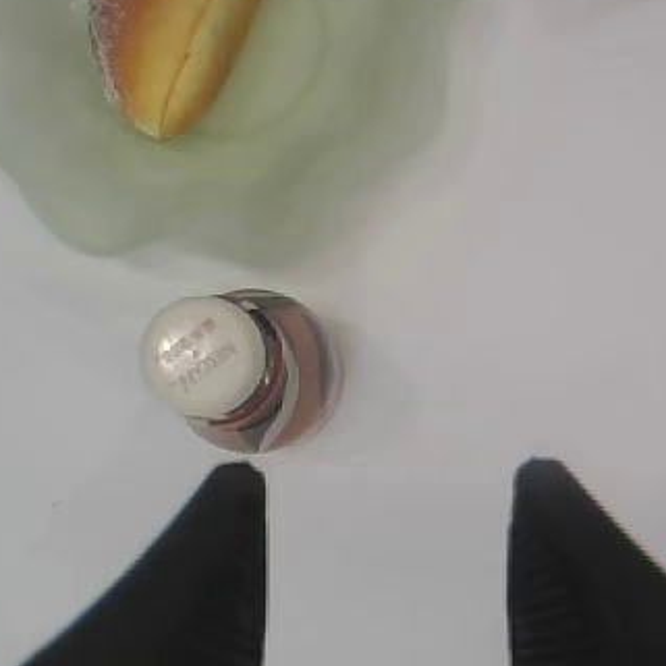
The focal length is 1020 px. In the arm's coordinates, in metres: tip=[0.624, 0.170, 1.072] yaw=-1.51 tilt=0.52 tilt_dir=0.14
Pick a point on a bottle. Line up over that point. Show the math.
Bottle: at (245, 364)
Going straight down, the gripper lands at: (412, 456)
Offset right in the image ≈ -0.042 m
Offset up in the image ≈ 0.029 m
Image right, in the arm's axes = (cos(yaw), sin(yaw)) = (cos(-1.51), sin(-1.51)) = (0.061, -0.998)
Image up, in the arm's axes = (-sin(yaw), cos(yaw)) = (0.998, 0.061)
Move = offset right × image right + offset up × image up = -0.042 × (0.061, -0.998) + 0.029 × (0.998, 0.061) = (0.026, 0.044) m
Goal = tip + move = (0.624, 0.170) + (0.026, 0.044) = (0.650, 0.214) m
Distance to move = √(0.026² + 0.044²) = 0.051 m
Lined up already (within 0.02 m)? 0.051 ≥ 0.02, so no
